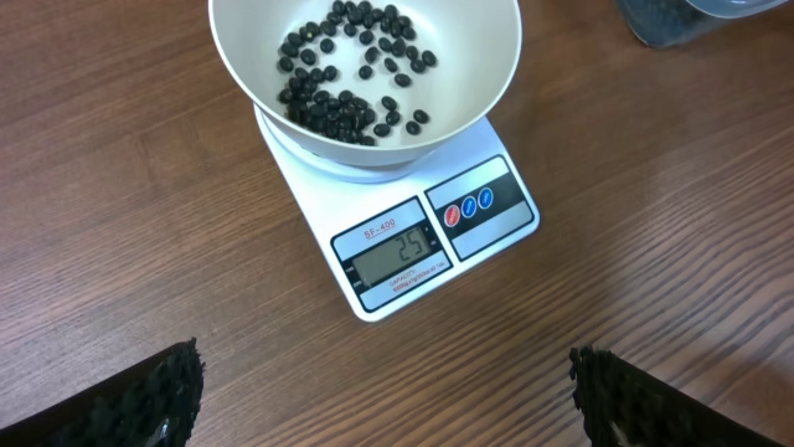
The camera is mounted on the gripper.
<question>Estimate depth: the display.
A) 27.2 cm
B) 206.2 cm
C) 53.5 cm
D) 105.0 cm</question>
<answer>A)</answer>
<question>Estimate depth: the white bowl at [467, 29].
A) 26.8 cm
B) 50.2 cm</question>
<answer>A)</answer>
<question>Estimate depth: the scale.
A) 27.6 cm
B) 226.2 cm
C) 55.6 cm
D) 112.1 cm</question>
<answer>A)</answer>
<question>Can you estimate how wide the display actually is?
A) 4.3 cm
B) 2.0 cm</question>
<answer>B)</answer>
<question>How long does the display measure from end to end?
A) 2.9 cm
B) 8.9 cm
C) 5.1 cm
D) 1.7 cm</question>
<answer>C)</answer>
<question>Distance between the display at [406, 248] and the scale at [412, 221] please
A) 1.9 cm
B) 5.6 cm
C) 3.3 cm</question>
<answer>A)</answer>
